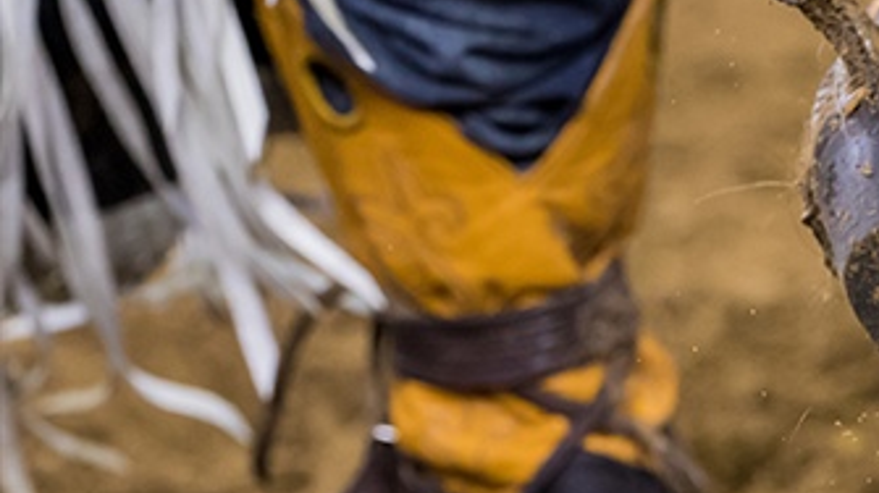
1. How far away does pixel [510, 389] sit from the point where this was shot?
Pixel [510, 389] sits about 5.2 feet away.
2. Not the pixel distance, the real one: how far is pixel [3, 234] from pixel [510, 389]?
About 0.7 feet, straight-line.
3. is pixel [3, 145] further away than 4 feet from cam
yes
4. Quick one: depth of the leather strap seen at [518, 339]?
About 5.2 feet from the camera.
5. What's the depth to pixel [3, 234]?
I'd say 5.3 feet.
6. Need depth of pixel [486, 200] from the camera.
Maybe 5.1 feet.
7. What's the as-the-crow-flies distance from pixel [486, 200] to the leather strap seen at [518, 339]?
The distance is about 0.2 feet.
